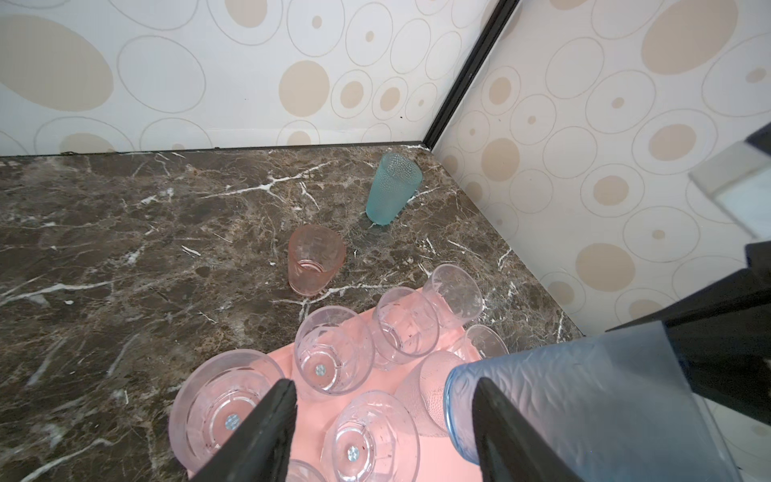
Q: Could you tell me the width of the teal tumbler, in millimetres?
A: approximately 71 millimeters
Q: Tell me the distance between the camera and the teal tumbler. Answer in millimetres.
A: approximately 447 millimeters
